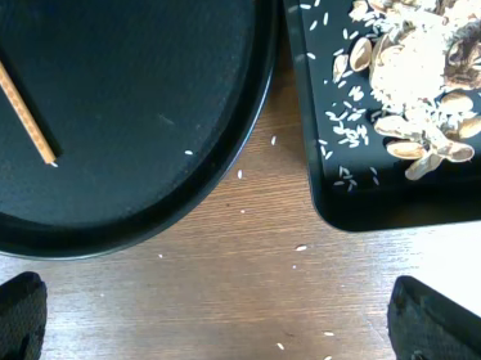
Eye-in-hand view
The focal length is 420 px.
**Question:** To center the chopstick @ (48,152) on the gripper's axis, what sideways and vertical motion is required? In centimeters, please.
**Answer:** left 12.5 centimeters, down 6.3 centimeters

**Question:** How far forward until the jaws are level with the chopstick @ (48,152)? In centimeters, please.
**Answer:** 20.6 centimeters

